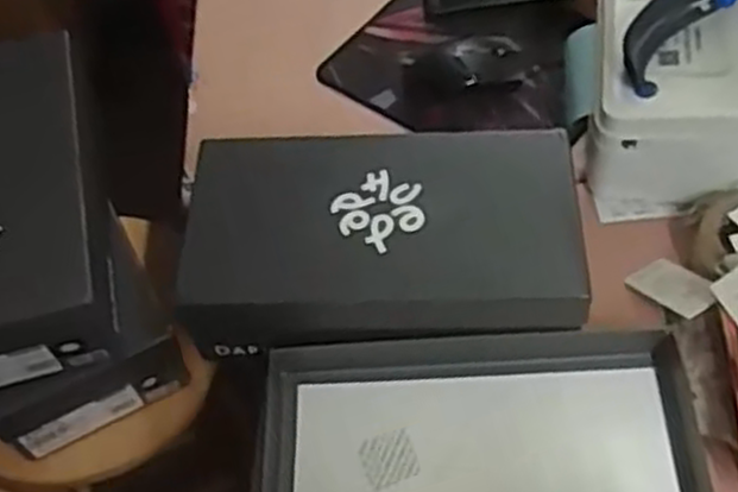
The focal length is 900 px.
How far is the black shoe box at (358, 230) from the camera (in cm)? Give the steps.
Opposite edges: (181, 249), (584, 238)
Real span ≈ 32.0 cm
Span in pixels = √((584 − 181)² + (249 − 238)²) = 403 px
Distance = focal length × real span ÷ span in pixels = 900 × 32.0 ÷ 403 = 71.5 cm
